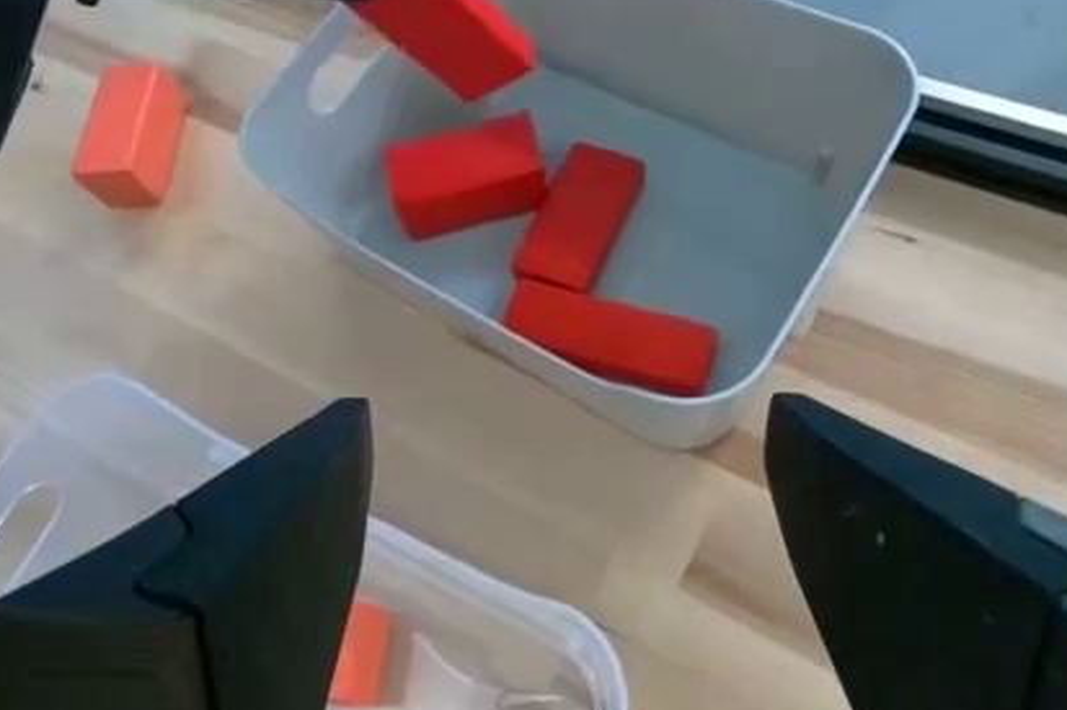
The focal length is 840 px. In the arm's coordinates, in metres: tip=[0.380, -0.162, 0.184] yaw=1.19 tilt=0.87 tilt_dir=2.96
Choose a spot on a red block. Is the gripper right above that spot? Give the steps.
Red block: pixel (427, 11)
Going straight down, the gripper lands at: (666, 614)
Error right in the image ≈ -0.050 m
Error up in the image ≈ 0.158 m
Image right, in the arm's axes = (cos(yaw), sin(yaw)) = (cos(1.19), sin(1.19)) = (0.372, 0.928)
Image up, in the arm's axes = (-sin(yaw), cos(yaw)) = (-0.928, 0.372)
Move = error right × image right + error up × image up = -0.050 × (0.372, 0.928) + 0.158 × (-0.928, 0.372) = (-0.165, 0.012) m
Target = tip + move = (0.380, -0.162) + (-0.165, 0.012) = (0.215, -0.150) m
Length of the move = √((-0.165)² + 0.012²) = 0.165 m
Lined up (within 0.02 m)? 0.165 ≥ 0.02, so no
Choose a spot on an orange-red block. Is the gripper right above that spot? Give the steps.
Orange-red block: pixel (135, 117)
Going straight down, the gripper lands at: (666, 614)
Error right in the image ≈ -0.220 m
Error up in the image ≈ 0.216 m
Image right, in the arm's axes = (cos(yaw), sin(yaw)) = (cos(1.19), sin(1.19)) = (0.372, 0.928)
Image up, in the arm's axes = (-sin(yaw), cos(yaw)) = (-0.928, 0.372)
Move = error right × image right + error up × image up = -0.220 × (0.372, 0.928) + 0.216 × (-0.928, 0.372) = (-0.282, -0.124) m
Target = tip + move = (0.380, -0.162) + (-0.282, -0.124) = (0.098, -0.286) m
Length of the move = √((-0.282)² + (-0.124)²) = 0.308 m
Lined up (within 0.02 m)? 0.308 ≥ 0.02, so no
